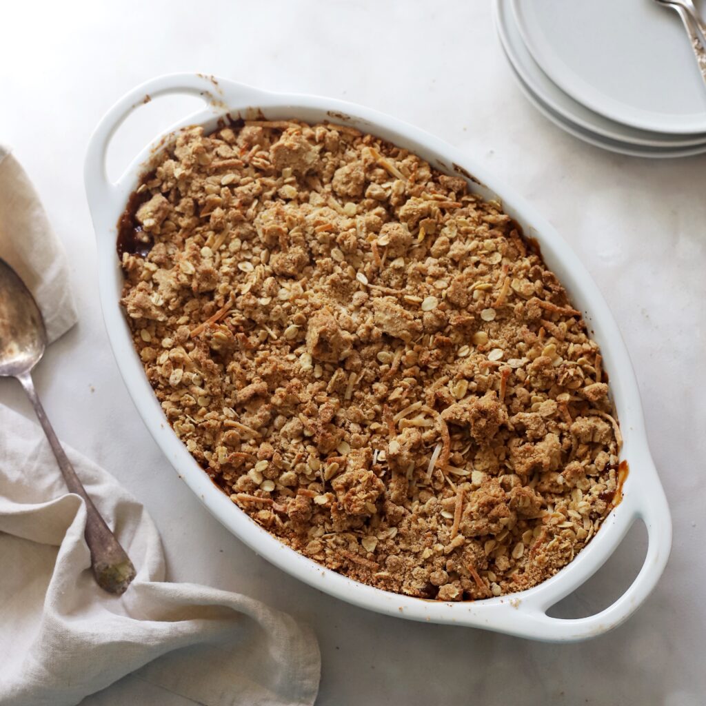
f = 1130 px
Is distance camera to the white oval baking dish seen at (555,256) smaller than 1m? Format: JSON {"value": true}
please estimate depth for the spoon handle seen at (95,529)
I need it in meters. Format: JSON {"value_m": 0.569}
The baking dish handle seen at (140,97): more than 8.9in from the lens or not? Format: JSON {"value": true}
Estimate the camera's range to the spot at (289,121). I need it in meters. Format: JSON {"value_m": 0.562}
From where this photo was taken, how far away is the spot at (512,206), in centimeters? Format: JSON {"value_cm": 54.9}
